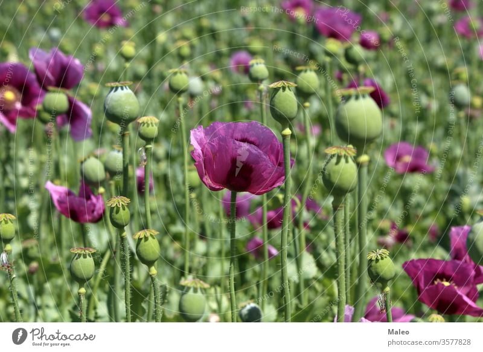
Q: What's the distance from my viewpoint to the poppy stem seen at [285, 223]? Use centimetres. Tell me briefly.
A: I'd estimate 84.7 cm.
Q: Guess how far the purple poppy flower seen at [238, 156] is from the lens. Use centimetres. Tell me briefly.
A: Somewhere near 83.1 cm.
